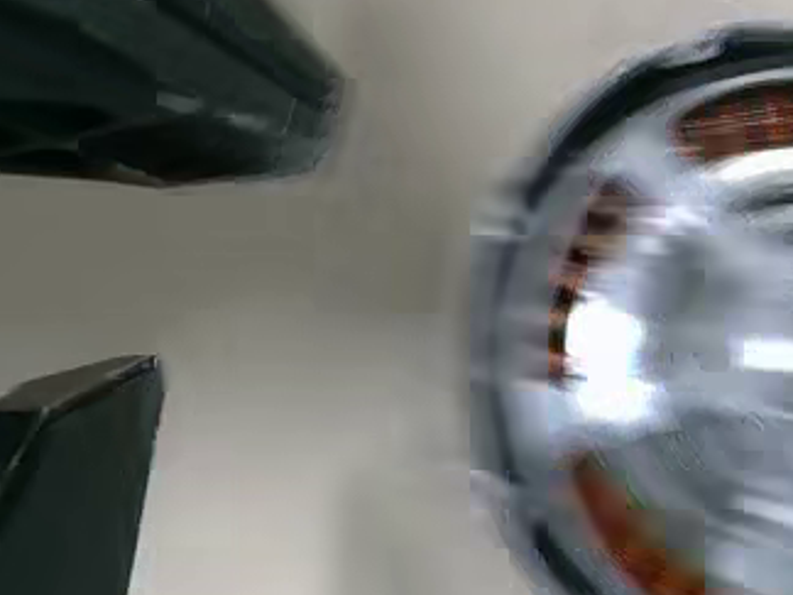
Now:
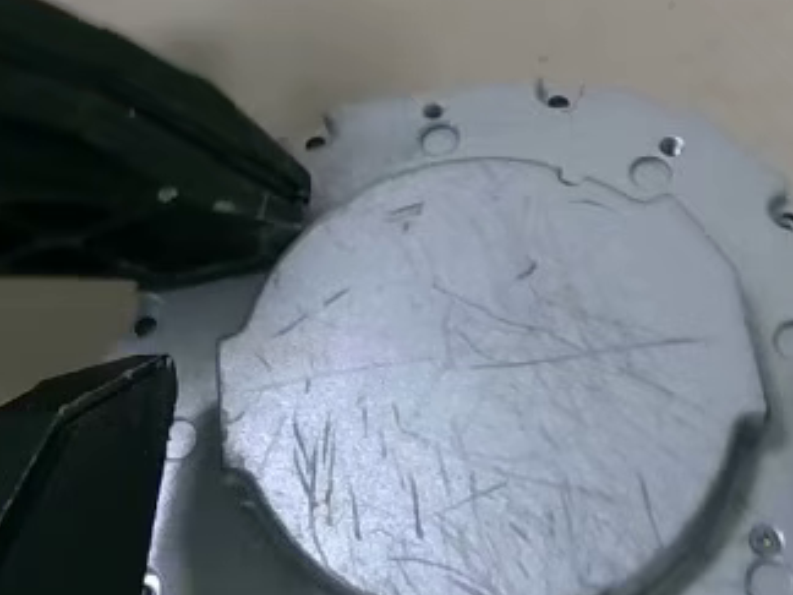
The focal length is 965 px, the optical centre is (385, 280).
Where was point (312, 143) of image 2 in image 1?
moved
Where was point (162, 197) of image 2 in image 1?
moved
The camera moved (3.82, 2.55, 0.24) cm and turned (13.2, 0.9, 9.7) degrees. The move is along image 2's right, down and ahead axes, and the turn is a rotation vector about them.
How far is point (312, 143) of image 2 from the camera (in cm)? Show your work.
Same point in image 1: it moved, so can't triangulate
Depth ≈ 12.3 cm
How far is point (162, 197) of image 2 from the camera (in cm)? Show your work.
Same point in image 1: it moved, so can't triangulate
Depth ≈ 11.1 cm
